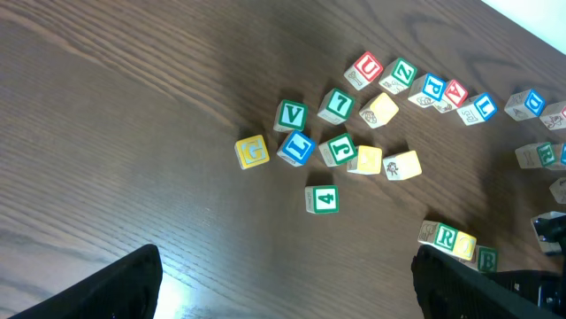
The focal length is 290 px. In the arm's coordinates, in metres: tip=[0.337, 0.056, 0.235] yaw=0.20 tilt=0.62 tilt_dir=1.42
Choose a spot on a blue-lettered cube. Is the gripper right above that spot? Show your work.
Blue-lettered cube: at (297, 146)
Going straight down, the gripper lands at: (232, 213)
Offset right in the image ≈ 0.067 m
Offset up in the image ≈ 0.076 m
Image right, in the arm's axes = (cos(yaw), sin(yaw)) = (cos(0.20), sin(0.20)) = (0.980, 0.199)
Image up, in the arm's axes = (-sin(yaw), cos(yaw)) = (-0.199, 0.980)
Move = offset right × image right + offset up × image up = 0.067 × (0.980, 0.199) + 0.076 × (-0.199, 0.980) = (0.051, 0.088) m
Target = tip + move = (0.337, 0.056) + (0.051, 0.088) = (0.388, 0.144) m
Length of the move = √(0.051² + 0.088²) = 0.102 m
Lined up (within 0.02 m)? 0.102 ≥ 0.02, so no
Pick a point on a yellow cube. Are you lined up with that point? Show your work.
Yellow cube: at (380, 110)
Going straight down, the gripper lands at: (232, 213)
Offset right in the image ≈ 0.171 m
Offset up in the image ≈ 0.125 m
Image right, in the arm's axes = (cos(yaw), sin(yaw)) = (cos(0.20), sin(0.20)) = (0.980, 0.199)
Image up, in the arm's axes = (-sin(yaw), cos(yaw)) = (-0.199, 0.980)
Move = offset right × image right + offset up × image up = 0.171 × (0.980, 0.199) + 0.125 × (-0.199, 0.980) = (0.143, 0.157) m
Target = tip + move = (0.337, 0.056) + (0.143, 0.157) = (0.480, 0.213) m
Length of the move = √(0.143² + 0.157²) = 0.212 m
Lined up (within 0.02 m)? 0.212 ≥ 0.02, so no
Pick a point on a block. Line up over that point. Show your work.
Block: at (366, 69)
Going straight down, the gripper lands at: (232, 213)
Offset right in the image ≈ 0.154 m
Offset up in the image ≈ 0.176 m
Image right, in the arm's axes = (cos(yaw), sin(yaw)) = (cos(0.20), sin(0.20)) = (0.980, 0.199)
Image up, in the arm's axes = (-sin(yaw), cos(yaw)) = (-0.199, 0.980)
Move = offset right × image right + offset up × image up = 0.154 × (0.980, 0.199) + 0.176 × (-0.199, 0.980) = (0.116, 0.203) m
Target = tip + move = (0.337, 0.056) + (0.116, 0.203) = (0.453, 0.259) m
Length of the move = √(0.116² + 0.203²) = 0.234 m
Lined up before moving (within 0.02 m)? 0.234 ≥ 0.02, so no
